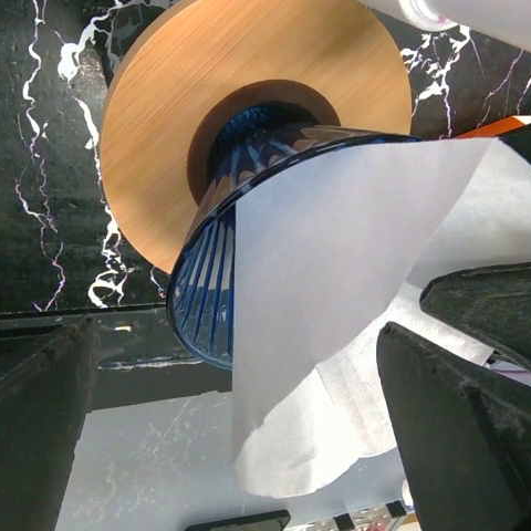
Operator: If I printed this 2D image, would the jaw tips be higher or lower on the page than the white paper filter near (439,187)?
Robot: lower
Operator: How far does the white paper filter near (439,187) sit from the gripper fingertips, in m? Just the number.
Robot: 0.071
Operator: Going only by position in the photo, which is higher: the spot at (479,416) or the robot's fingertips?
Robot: the robot's fingertips
